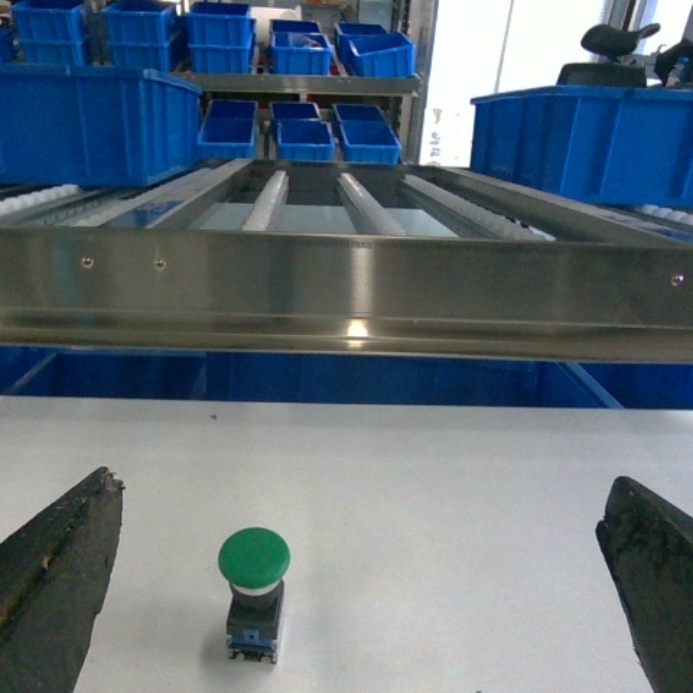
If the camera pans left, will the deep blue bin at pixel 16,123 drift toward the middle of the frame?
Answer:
Yes.
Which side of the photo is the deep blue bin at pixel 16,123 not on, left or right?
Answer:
Right.
